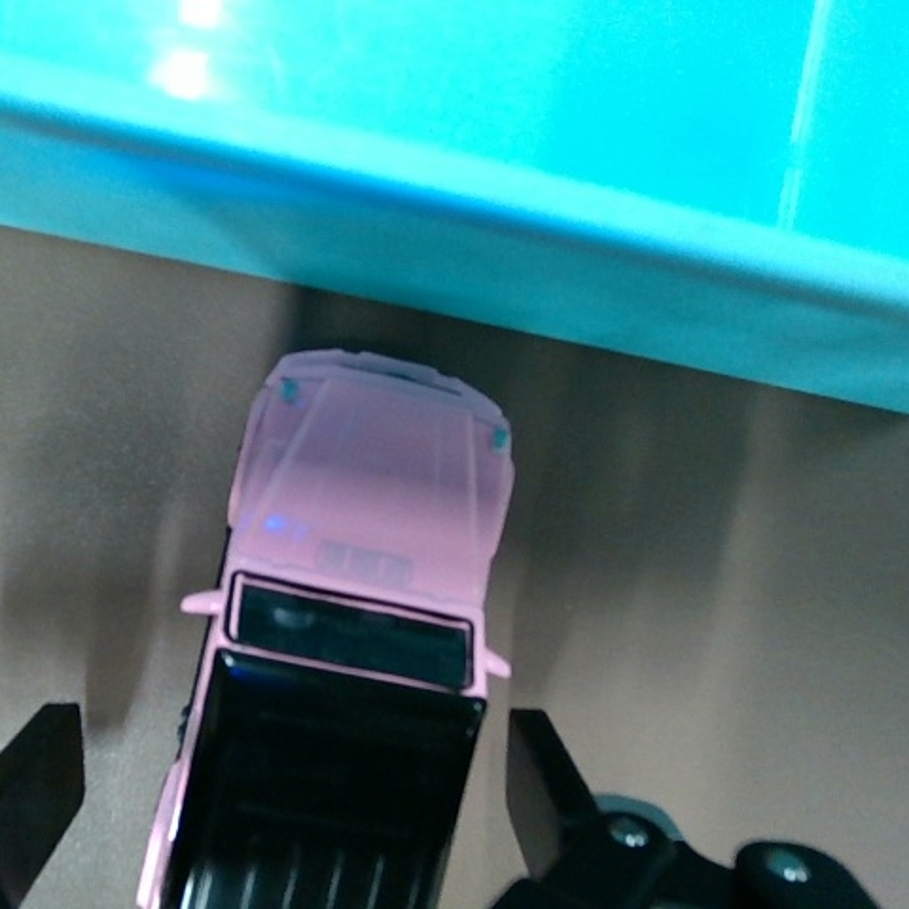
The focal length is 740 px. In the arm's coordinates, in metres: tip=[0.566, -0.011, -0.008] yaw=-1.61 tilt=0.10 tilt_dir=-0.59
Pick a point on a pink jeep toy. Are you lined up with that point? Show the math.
Pink jeep toy: at (313, 786)
Going straight down, the gripper lands at: (301, 724)
Error right in the image ~ 0.003 m
Error up in the image ~ 0.010 m, after correcting for the viewing angle (in raw pixels, the point is below the landing spot)
Image right, in the arm's axes = (cos(yaw), sin(yaw)) = (cos(-1.61), sin(-1.61)) = (-0.039, -0.999)
Image up, in the arm's axes = (-sin(yaw), cos(yaw)) = (0.999, -0.039)
Move = error right * image right + error up * image up = 0.003 * (-0.039, -0.999) + 0.010 * (0.999, -0.039) = (0.010, -0.003) m
New position = tip + move = (0.566, -0.011) + (0.010, -0.003) = (0.576, -0.014) m
Distance to move = sqrt(0.010**2 + (-0.003)**2) = 0.010 m
Lined up (within 0.02 m)? 0.010 < 0.02, so yes
